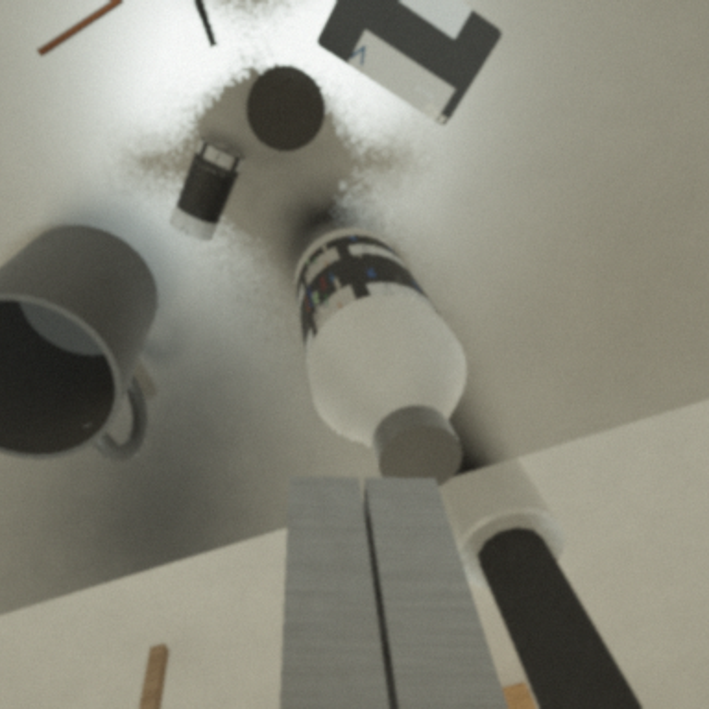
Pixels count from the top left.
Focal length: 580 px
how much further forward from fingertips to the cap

Approximately 25.2 centimetres

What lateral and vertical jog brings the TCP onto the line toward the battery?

Left by 6.3 centimetres, up by 0.8 centimetres

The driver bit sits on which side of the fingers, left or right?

Left

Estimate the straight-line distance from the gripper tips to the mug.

Approximately 30.6 centimetres

